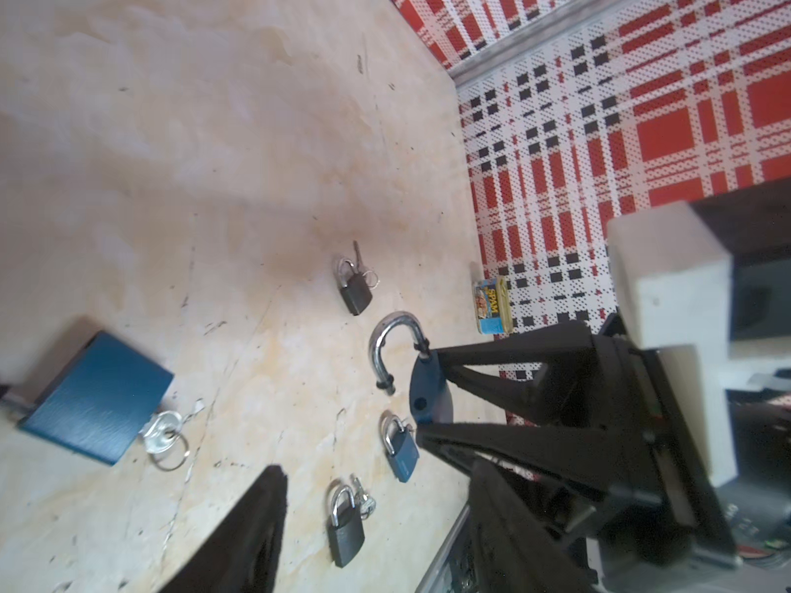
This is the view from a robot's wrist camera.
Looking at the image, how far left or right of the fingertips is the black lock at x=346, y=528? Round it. My estimate is 2 centimeters to the left.
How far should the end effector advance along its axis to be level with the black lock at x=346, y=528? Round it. About 10 centimeters.
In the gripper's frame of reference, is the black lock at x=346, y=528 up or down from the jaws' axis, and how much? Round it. The gripper should go 19 centimeters down.
